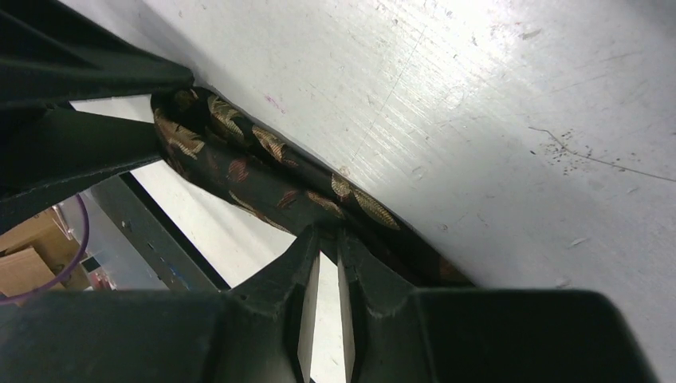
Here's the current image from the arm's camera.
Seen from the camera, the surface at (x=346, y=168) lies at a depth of 14 cm.
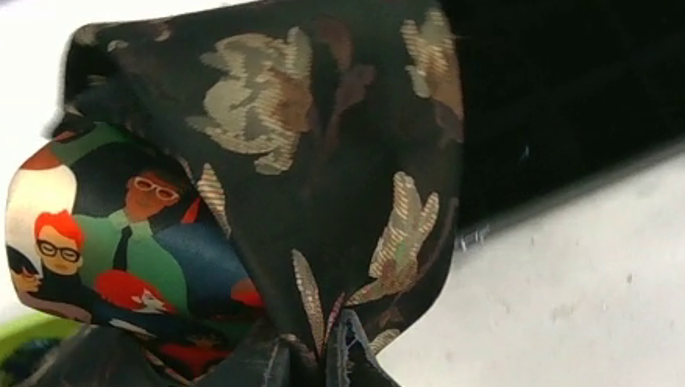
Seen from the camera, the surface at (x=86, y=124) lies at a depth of 16 cm.
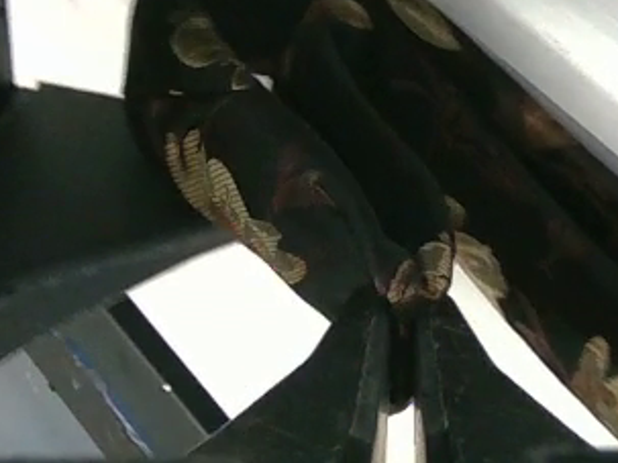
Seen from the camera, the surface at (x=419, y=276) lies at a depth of 13 cm.
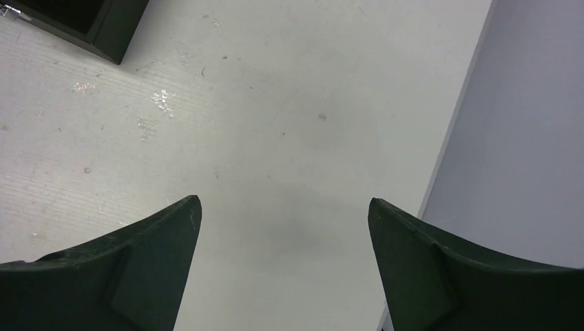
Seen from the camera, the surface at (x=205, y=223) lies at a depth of 34 cm.
